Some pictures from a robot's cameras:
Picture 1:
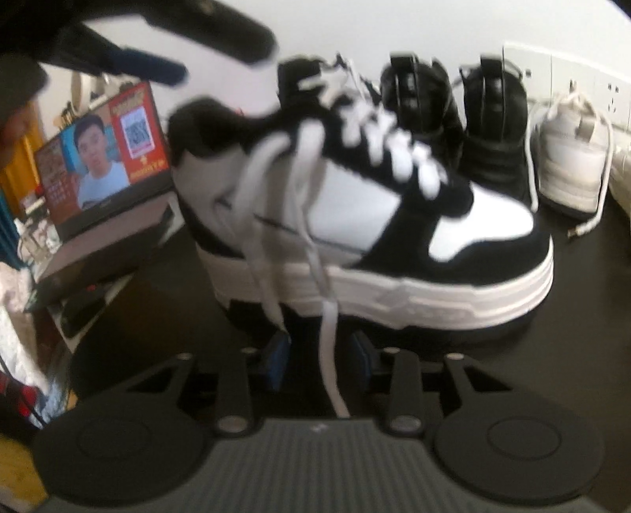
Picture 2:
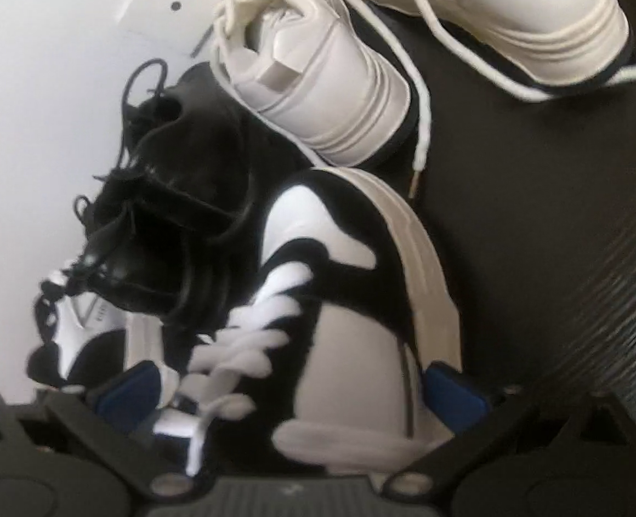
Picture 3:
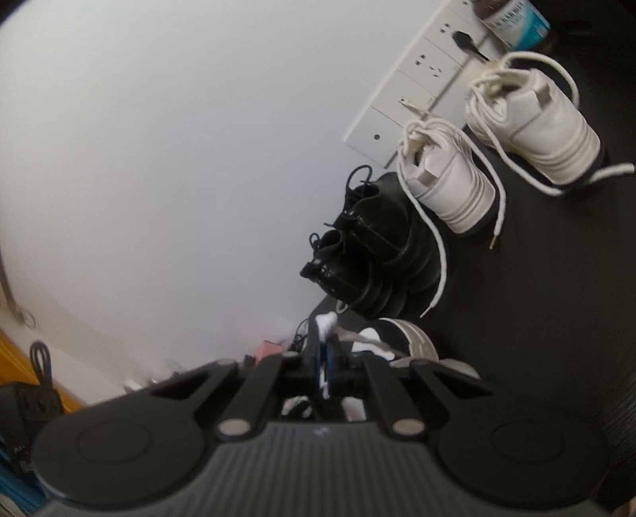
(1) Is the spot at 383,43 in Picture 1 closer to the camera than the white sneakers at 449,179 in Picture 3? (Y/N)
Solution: N.
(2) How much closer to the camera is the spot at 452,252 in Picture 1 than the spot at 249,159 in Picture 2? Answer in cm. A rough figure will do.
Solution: 13
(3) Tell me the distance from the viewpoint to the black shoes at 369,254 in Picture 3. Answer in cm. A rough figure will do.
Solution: 37
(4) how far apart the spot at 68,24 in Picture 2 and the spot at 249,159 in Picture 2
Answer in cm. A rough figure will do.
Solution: 26
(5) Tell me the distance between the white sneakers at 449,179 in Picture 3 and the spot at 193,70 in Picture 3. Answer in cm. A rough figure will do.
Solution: 48
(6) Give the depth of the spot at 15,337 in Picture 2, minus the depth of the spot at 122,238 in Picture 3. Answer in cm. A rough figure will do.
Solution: -12
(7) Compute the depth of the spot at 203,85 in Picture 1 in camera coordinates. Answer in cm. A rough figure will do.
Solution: 56
